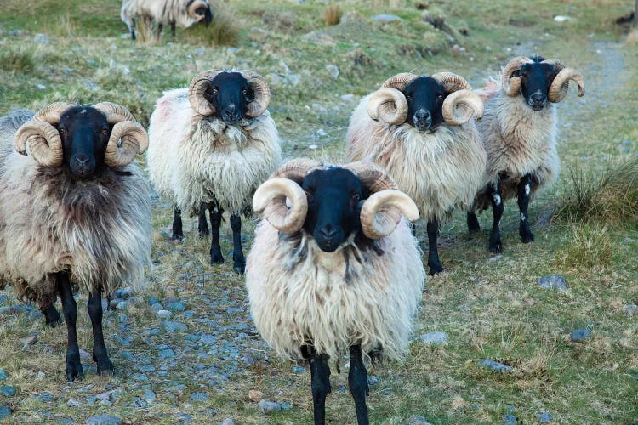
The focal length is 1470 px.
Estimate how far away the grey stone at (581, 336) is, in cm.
1233.6
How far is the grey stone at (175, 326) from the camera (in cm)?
1297.7
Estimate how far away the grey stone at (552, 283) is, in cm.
1434.4
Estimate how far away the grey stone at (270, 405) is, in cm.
1034.4
